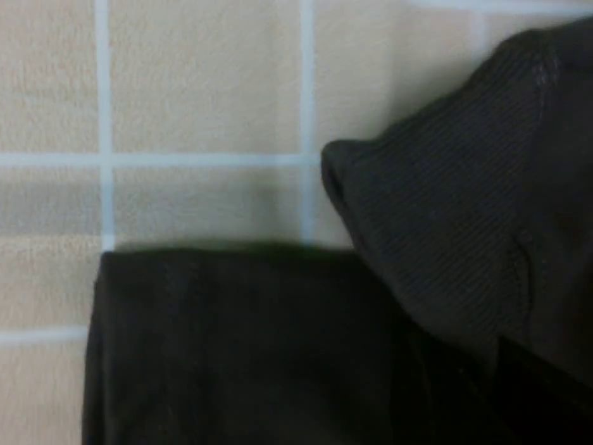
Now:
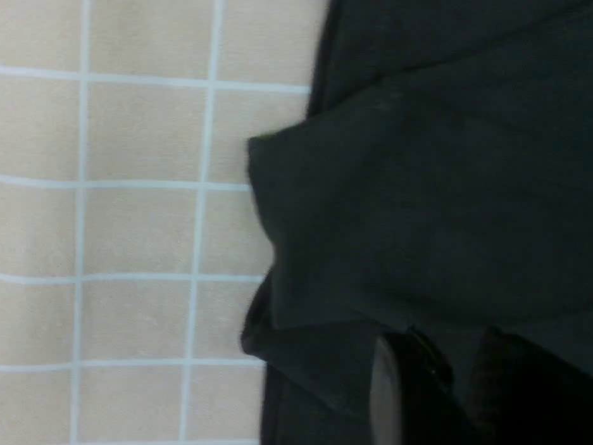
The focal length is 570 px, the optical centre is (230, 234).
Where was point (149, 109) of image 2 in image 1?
out of view
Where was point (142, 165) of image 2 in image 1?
out of view
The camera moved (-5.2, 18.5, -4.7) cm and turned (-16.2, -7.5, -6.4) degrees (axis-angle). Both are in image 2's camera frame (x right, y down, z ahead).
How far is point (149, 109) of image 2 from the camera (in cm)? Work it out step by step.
In image 1: out of view, so can't triangulate
Estimated depth ≈ 21.7 cm
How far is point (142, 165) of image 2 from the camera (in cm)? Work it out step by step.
In image 1: out of view, so can't triangulate
Estimated depth ≈ 22.3 cm
